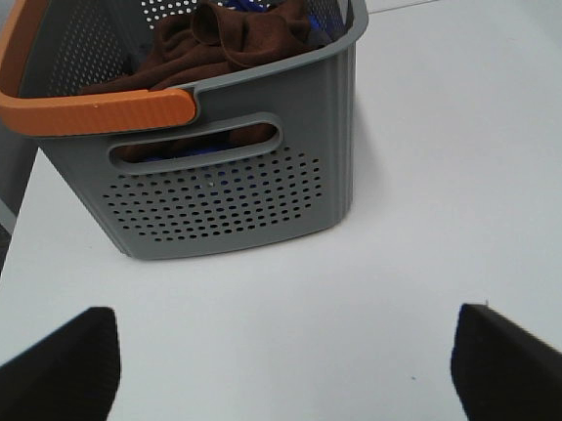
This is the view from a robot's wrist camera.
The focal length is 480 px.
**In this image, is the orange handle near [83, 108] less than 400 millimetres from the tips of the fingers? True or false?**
true

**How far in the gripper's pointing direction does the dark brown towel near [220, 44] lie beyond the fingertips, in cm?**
It's 40 centimetres.

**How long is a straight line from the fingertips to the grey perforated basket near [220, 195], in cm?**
About 27 centimetres.

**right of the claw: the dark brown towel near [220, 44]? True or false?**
false

